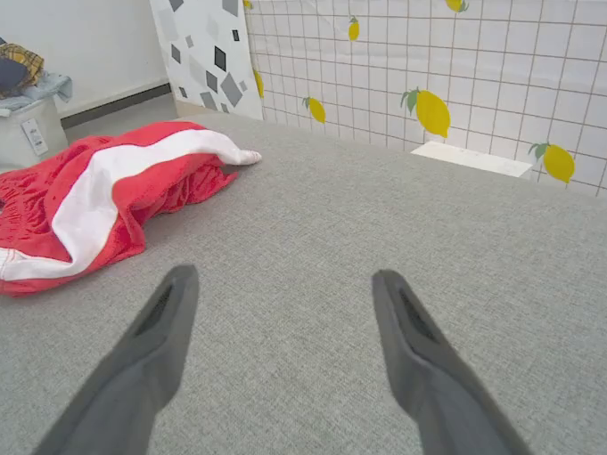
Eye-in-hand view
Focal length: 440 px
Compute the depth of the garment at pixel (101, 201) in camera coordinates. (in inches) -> About 10.6 in
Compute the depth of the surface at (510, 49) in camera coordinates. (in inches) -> About 28.5 in
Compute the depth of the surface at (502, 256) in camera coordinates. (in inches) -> About 10.7 in
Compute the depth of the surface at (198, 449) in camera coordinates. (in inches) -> About 7.2 in
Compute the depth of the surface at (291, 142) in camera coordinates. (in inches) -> About 18.5 in
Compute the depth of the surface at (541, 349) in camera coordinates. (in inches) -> About 8.3 in
